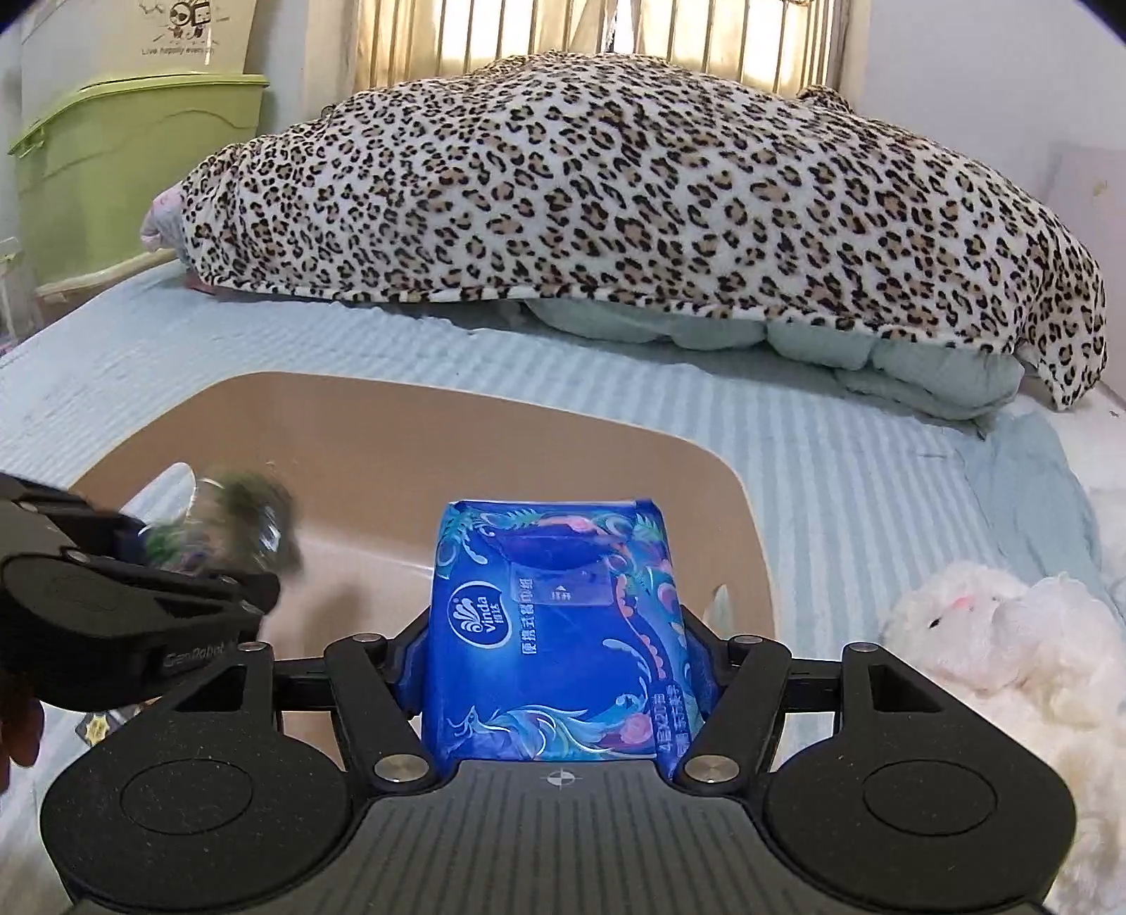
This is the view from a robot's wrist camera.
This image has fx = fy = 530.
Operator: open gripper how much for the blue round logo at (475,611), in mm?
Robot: 12 mm.
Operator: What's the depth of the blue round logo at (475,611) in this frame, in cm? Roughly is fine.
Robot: 11 cm.
